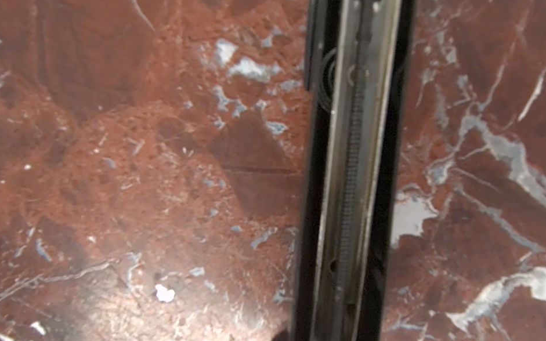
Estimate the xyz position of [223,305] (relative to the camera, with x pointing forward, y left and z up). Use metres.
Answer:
(0.128, 0.015, -0.041)

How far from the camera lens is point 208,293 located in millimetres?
128

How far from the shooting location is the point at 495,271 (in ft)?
0.40

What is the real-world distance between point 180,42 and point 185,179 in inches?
1.50

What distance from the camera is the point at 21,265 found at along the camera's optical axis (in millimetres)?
131

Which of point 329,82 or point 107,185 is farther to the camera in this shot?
point 107,185

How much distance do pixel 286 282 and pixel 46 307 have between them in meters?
0.08

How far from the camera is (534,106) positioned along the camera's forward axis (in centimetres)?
11.4

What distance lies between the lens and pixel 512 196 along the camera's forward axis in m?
0.12

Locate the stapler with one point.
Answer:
(394, 86)

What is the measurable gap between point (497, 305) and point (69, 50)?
152mm

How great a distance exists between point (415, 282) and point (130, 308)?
0.09 meters

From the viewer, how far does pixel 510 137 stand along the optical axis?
4.54 inches

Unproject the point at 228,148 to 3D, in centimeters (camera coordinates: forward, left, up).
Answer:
(12.2, 1.3, 0.6)

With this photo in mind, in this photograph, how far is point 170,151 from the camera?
0.404 feet

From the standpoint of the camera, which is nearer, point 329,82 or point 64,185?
point 329,82

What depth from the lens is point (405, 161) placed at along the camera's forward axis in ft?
0.39
